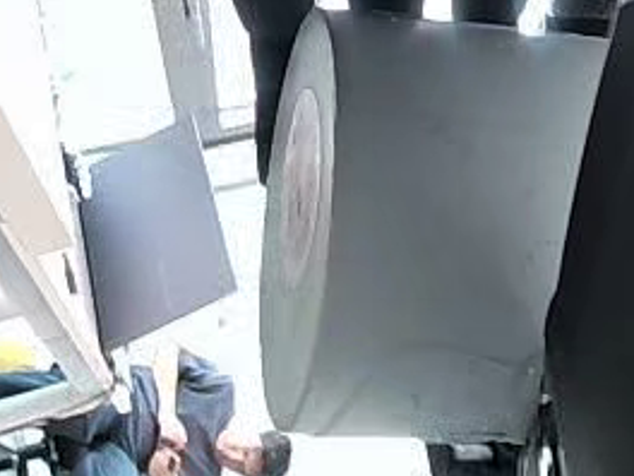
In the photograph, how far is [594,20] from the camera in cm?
11.2

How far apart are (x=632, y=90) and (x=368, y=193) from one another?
4.7 centimetres

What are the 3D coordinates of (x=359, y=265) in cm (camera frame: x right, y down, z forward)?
(0.6, 0.4, 9.8)

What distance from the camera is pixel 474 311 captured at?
0.323 feet

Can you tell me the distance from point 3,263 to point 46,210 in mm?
191

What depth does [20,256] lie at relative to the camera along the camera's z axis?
79.7cm

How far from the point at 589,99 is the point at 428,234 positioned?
29 millimetres

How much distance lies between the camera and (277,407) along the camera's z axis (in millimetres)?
122

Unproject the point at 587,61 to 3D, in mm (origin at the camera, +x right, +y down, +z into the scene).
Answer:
(39, -25, 95)

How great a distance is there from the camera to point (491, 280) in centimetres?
9.6

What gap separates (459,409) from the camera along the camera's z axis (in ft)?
0.35

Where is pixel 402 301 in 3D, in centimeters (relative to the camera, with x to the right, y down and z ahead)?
(1.2, 0.9, 10.0)

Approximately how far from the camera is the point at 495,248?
9.4 centimetres

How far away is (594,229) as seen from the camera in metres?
0.06

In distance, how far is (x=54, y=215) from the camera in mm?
658
